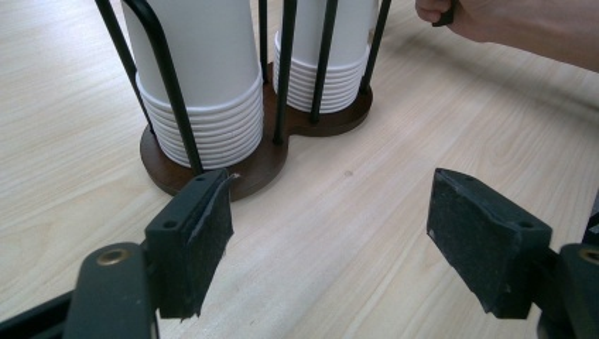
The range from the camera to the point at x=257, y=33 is 35 cm.
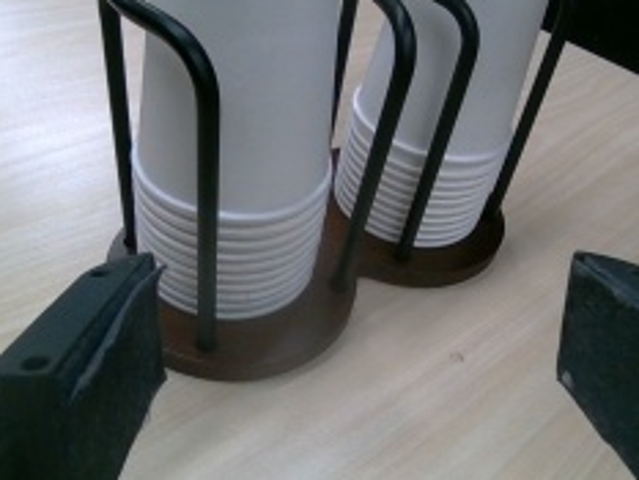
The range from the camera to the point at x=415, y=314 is 27 cm.
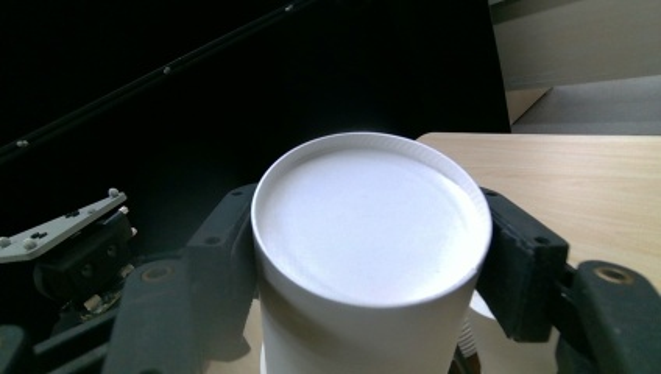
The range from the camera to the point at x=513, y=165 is 49 cm.
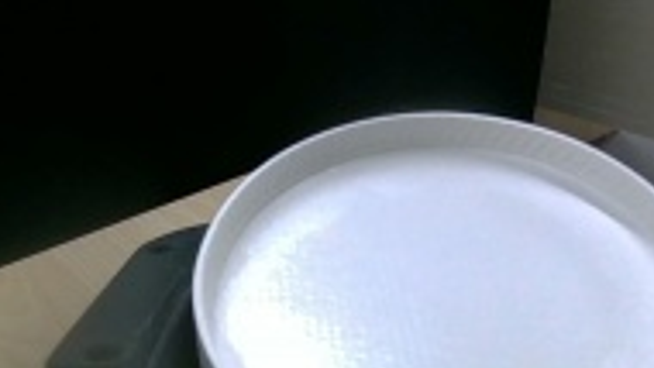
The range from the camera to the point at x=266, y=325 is 8 cm.
